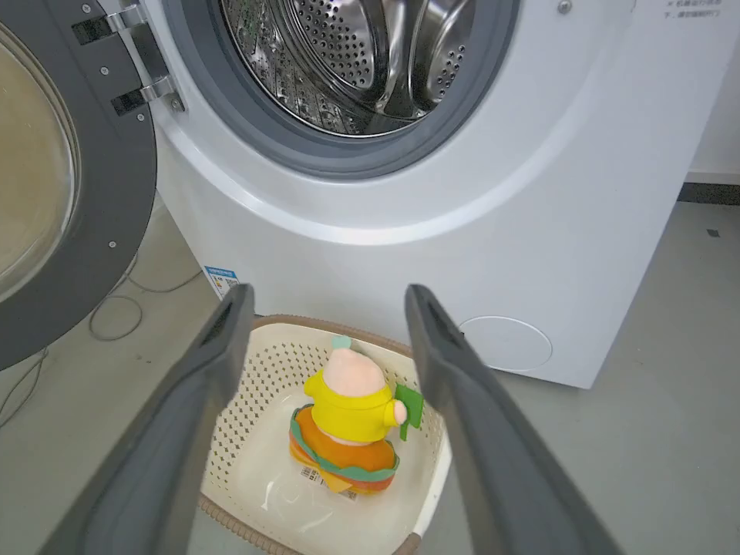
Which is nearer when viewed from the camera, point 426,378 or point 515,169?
point 426,378

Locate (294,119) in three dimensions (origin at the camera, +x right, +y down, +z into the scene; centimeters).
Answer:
(-9.7, -20.4, 47.6)

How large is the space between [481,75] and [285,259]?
340 mm

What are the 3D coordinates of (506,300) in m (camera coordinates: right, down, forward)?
(0.155, 0.026, 0.457)

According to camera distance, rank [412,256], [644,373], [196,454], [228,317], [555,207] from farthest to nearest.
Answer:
[644,373] → [412,256] → [555,207] → [228,317] → [196,454]

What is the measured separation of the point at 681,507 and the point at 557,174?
0.399 meters

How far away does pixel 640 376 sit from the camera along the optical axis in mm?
559

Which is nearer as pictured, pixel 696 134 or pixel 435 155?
pixel 696 134

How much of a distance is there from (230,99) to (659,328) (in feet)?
2.241

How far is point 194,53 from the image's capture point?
1.269 feet

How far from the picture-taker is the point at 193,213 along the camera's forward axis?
545mm

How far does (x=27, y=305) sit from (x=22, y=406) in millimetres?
438

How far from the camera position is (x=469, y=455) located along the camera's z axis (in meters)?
0.072

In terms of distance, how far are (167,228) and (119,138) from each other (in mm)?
735

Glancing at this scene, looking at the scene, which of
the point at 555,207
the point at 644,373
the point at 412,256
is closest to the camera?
the point at 555,207

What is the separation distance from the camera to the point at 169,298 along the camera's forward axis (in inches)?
32.16

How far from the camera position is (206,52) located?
15.57 inches

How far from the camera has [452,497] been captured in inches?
18.35

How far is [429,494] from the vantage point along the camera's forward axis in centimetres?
32.4

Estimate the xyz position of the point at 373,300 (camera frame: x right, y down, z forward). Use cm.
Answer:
(0.4, 3.1, 53.9)

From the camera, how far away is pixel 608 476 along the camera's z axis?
47.2cm

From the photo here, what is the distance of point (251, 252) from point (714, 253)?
2.584 feet

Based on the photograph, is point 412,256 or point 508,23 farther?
point 412,256
